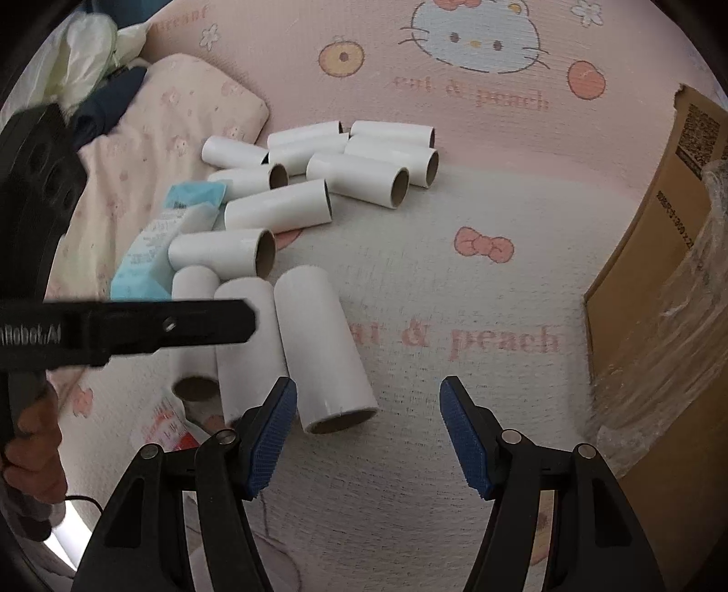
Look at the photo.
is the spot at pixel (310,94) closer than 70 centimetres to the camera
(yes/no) Yes
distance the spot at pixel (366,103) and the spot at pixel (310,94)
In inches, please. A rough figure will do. They're about 4 inches apart.
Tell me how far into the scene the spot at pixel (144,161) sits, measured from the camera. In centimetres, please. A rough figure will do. Depth: 27 centimetres.
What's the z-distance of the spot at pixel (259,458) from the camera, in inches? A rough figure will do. Roughly 3 inches from the viewpoint.
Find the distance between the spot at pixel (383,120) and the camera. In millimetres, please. Somewhere near 338 millimetres.
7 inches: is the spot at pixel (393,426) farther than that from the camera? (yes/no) No
